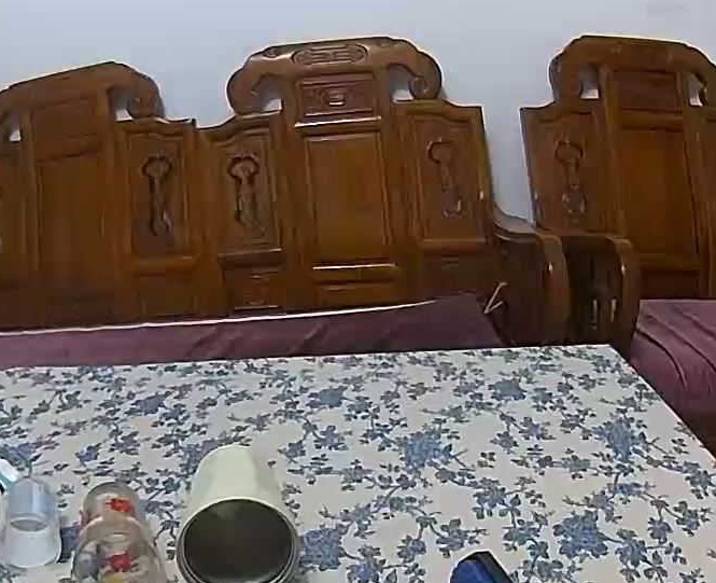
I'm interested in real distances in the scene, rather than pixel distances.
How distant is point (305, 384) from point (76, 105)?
3.779ft

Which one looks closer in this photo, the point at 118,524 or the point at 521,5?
the point at 118,524

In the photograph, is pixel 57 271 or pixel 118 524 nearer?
pixel 118 524

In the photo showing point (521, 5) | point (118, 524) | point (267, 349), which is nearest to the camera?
point (118, 524)

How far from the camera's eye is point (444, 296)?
159.1 cm

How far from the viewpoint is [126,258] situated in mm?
1604

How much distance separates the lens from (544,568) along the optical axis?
1.596 ft

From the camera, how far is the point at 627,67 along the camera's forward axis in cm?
155.0

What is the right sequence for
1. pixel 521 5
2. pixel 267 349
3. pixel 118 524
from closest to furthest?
pixel 118 524 < pixel 267 349 < pixel 521 5

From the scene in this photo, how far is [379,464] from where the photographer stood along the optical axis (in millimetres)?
655

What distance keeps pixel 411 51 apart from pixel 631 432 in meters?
1.139

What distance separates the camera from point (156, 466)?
25.99 inches

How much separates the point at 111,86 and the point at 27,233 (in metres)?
0.455

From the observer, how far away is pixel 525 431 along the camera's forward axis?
0.713 meters

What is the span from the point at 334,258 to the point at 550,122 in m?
0.651

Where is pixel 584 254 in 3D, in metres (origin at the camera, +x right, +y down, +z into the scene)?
(0.414, -0.074, 1.158)

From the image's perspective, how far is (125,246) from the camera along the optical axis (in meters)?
1.605

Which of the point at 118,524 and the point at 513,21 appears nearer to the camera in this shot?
the point at 118,524

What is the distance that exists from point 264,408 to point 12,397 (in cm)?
37.8

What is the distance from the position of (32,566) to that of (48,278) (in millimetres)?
1276

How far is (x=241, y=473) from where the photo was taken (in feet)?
1.618

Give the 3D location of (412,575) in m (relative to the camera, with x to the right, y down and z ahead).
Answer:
(0.051, 0.216, 0.484)

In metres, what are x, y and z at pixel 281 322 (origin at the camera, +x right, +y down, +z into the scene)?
(-0.173, 0.071, 1.492)
